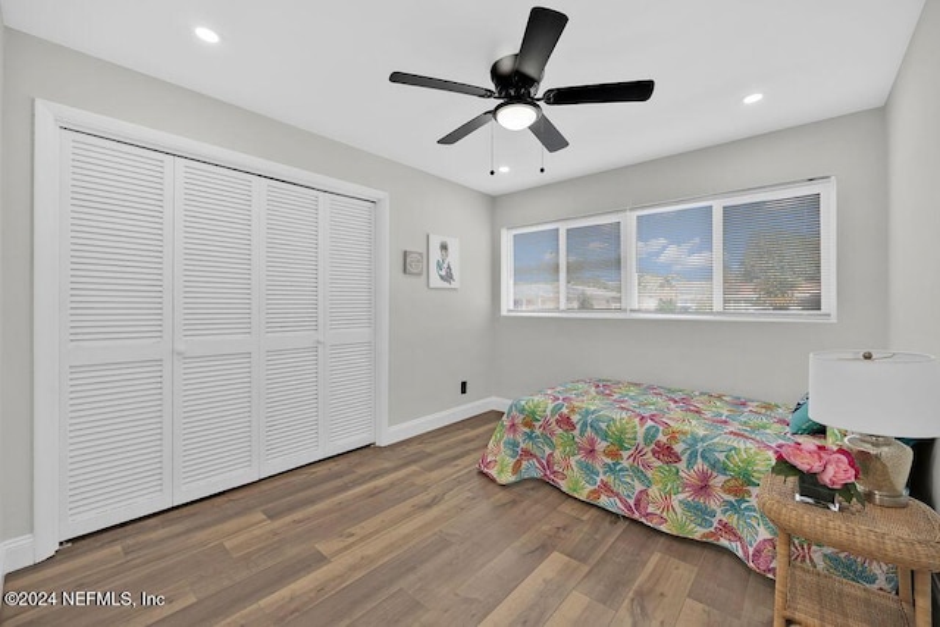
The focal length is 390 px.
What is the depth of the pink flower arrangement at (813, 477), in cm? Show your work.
Edge pixels: (773, 464), (857, 480)
Actual span ~ 30.2 cm
Span in the image = sqrt((857 - 773)**2 + (480 - 464)**2) = 86 px
Depth = focal length * actual span / span in the image = 390 * 30.2 / 86 = 137.0 cm
